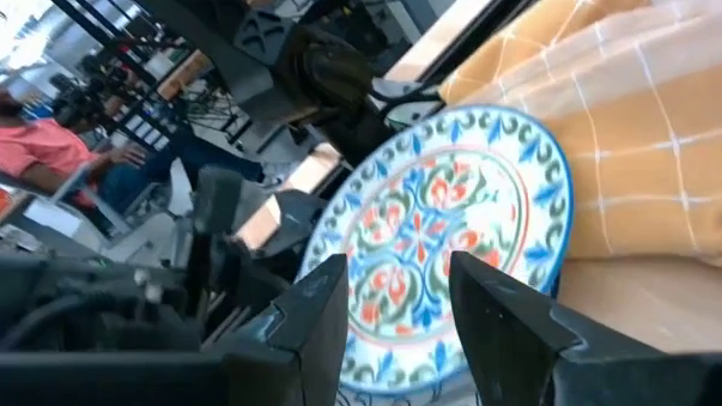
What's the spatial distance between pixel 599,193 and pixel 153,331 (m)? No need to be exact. 0.22 metres
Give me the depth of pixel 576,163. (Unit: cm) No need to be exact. 22 centimetres, roughly.
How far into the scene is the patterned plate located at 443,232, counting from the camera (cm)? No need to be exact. Its depth is about 26 centimetres.
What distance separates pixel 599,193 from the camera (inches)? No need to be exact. Looks like 8 inches.
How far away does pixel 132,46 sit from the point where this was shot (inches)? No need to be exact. It's about 64 inches away.
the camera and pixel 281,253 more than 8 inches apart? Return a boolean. true
